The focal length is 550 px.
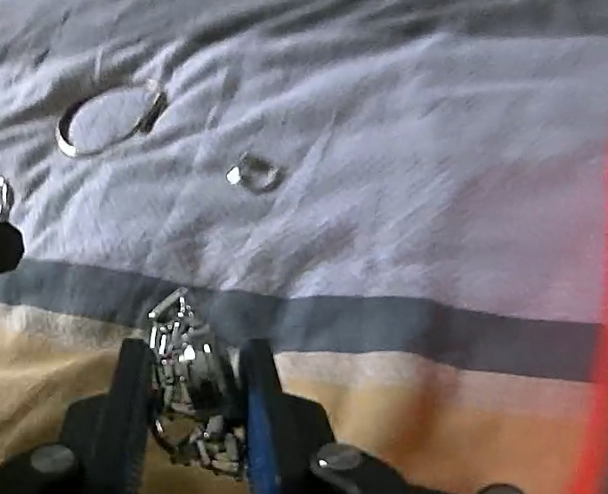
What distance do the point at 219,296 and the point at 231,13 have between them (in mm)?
232

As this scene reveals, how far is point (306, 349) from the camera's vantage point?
189 mm

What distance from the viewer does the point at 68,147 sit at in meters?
0.286

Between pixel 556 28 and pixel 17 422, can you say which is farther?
pixel 556 28

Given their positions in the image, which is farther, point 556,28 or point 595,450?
point 556,28

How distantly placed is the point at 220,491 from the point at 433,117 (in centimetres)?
19.3

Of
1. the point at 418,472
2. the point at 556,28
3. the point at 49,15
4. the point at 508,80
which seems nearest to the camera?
the point at 418,472

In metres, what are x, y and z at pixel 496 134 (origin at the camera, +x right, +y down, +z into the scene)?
(0.093, -0.051, 0.244)

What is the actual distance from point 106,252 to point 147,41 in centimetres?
18.6

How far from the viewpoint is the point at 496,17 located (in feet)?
1.003

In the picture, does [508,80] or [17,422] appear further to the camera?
[508,80]

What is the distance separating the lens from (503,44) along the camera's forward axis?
0.940ft

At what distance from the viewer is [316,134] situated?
262 mm

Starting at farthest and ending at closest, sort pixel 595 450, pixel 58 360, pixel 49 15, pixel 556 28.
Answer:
pixel 49 15, pixel 556 28, pixel 58 360, pixel 595 450

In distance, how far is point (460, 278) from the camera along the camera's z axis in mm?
200

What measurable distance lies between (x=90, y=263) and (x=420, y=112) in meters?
0.172

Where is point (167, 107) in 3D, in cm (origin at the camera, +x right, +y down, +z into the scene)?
(-7.6, -7.9, 29.5)

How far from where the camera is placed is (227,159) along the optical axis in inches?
10.19

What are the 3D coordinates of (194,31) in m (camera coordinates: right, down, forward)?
(-0.071, -0.145, 0.343)

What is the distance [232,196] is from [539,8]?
0.237 m

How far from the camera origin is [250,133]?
10.63 inches

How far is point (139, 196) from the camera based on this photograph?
24.9cm

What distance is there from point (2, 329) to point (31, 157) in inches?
4.81
